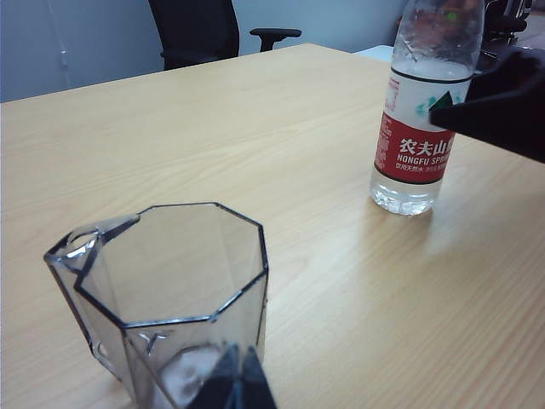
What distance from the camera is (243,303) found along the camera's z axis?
154 mm

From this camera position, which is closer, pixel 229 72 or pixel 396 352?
pixel 396 352

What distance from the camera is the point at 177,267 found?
216mm

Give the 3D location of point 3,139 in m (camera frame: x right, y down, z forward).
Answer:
(-0.361, -0.087, 0.508)

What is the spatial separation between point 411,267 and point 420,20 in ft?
0.604

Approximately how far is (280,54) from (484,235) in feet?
2.246

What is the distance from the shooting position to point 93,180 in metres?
0.423

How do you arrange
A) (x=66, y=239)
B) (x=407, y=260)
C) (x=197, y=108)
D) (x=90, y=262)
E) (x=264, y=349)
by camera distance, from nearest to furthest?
1. (x=90, y=262)
2. (x=66, y=239)
3. (x=264, y=349)
4. (x=407, y=260)
5. (x=197, y=108)

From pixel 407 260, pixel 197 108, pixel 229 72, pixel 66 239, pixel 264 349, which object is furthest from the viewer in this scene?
pixel 229 72

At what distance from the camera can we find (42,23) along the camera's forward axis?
5.243ft

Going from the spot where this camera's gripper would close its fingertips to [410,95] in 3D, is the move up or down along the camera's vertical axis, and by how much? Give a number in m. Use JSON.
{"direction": "up", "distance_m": 0.124}

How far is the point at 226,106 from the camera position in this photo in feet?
2.008

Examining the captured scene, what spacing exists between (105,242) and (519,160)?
46.9 cm

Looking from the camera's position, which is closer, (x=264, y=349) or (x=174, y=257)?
(x=174, y=257)

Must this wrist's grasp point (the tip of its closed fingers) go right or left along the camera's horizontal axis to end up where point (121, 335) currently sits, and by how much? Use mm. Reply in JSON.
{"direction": "left", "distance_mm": 48}

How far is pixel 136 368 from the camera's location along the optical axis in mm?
157

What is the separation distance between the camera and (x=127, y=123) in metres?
0.551

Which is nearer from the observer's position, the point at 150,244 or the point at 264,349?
the point at 150,244

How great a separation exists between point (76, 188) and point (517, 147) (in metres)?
0.407

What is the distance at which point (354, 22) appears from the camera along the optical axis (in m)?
2.707

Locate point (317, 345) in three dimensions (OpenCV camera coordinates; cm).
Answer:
(2.4, 9.1, 25.2)

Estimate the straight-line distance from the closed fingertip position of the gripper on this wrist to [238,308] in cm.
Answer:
5.8

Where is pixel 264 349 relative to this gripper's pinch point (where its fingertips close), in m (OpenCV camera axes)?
(0.000, 0.054, 0.152)

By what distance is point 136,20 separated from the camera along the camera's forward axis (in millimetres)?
1836

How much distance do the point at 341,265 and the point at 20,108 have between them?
1.873 ft

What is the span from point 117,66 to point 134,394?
1.979 metres

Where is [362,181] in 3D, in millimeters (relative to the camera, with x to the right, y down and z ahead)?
(91, -27, 424)
